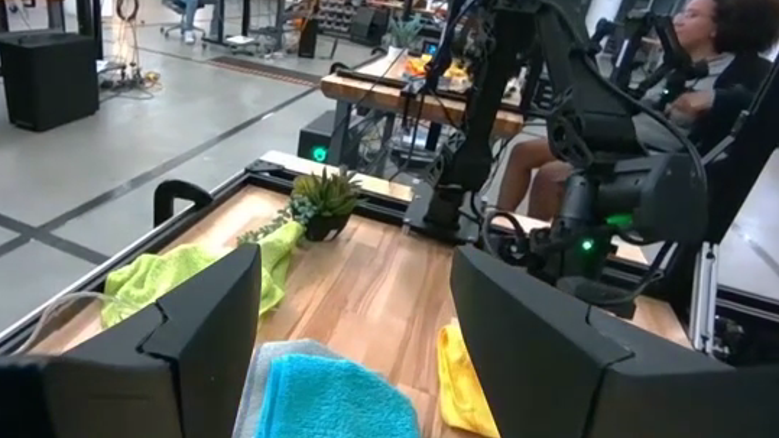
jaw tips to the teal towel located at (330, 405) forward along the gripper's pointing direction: 21.5 centimeters
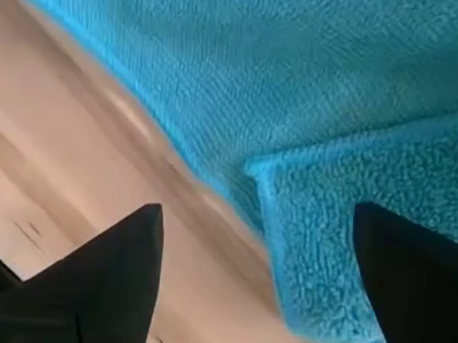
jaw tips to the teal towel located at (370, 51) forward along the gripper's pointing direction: 2.5 centimeters
